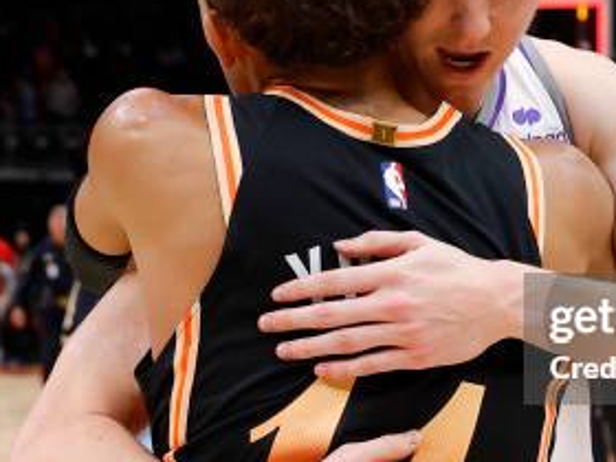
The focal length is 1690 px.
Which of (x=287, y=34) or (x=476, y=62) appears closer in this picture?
(x=287, y=34)

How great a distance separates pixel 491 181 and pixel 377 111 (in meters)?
0.14

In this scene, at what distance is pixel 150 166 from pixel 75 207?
0.20 metres

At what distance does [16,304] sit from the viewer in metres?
15.4

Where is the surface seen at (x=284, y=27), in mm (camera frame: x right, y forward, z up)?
(-23, 1644, 198)

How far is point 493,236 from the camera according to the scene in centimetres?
173

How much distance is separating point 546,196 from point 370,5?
0.29 m

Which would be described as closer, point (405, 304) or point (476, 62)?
point (405, 304)

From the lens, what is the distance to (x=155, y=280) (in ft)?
5.42

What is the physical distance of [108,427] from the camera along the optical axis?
1774 mm

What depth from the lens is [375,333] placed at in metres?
1.62

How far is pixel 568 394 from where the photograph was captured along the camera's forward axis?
2190mm

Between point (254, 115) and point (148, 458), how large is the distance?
367 mm

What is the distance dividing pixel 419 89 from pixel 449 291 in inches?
14.5

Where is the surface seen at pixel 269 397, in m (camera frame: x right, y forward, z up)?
(-0.04, 1.64, -0.16)

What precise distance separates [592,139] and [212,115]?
0.70m

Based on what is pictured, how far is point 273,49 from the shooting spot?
167cm

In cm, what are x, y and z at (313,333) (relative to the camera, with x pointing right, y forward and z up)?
(1, 163, -10)

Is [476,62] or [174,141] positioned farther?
[476,62]

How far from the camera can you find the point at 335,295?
5.33 ft

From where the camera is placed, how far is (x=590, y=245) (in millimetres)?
1837
